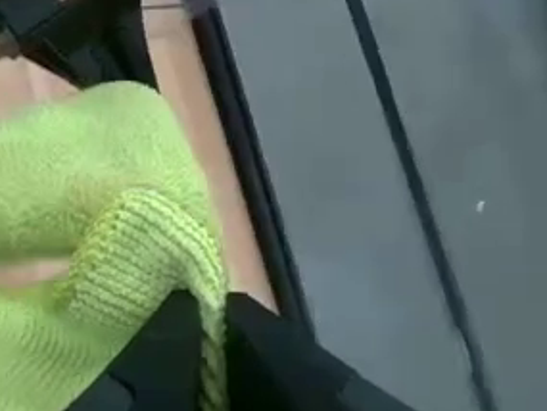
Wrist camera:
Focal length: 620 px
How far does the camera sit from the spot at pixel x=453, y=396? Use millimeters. 1940
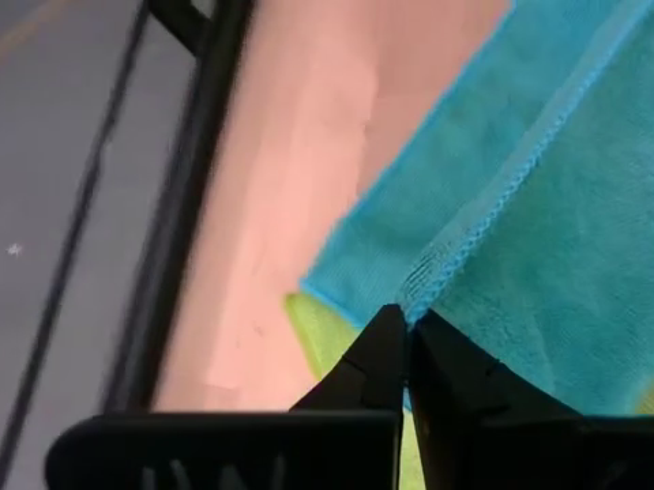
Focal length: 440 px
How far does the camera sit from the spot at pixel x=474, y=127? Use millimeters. 219
